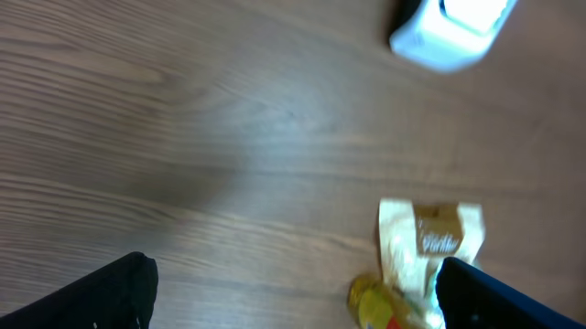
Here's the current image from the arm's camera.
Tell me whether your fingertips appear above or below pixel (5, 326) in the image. above
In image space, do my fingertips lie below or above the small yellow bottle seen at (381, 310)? above
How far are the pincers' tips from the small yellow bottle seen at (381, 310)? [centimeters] 26.5
